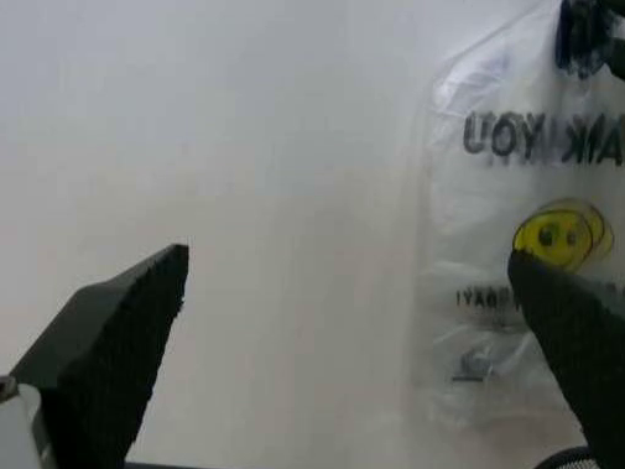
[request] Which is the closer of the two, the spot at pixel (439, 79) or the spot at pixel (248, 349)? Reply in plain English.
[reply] In this photo, of the spot at pixel (439, 79) and the spot at pixel (248, 349), the one closer to the camera is the spot at pixel (439, 79).
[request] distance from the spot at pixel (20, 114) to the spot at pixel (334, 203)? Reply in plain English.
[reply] Measured point to point, the spot at pixel (20, 114) and the spot at pixel (334, 203) are 40 centimeters apart.
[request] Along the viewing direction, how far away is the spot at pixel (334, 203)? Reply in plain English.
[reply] The picture puts the spot at pixel (334, 203) at a depth of 51 centimeters.
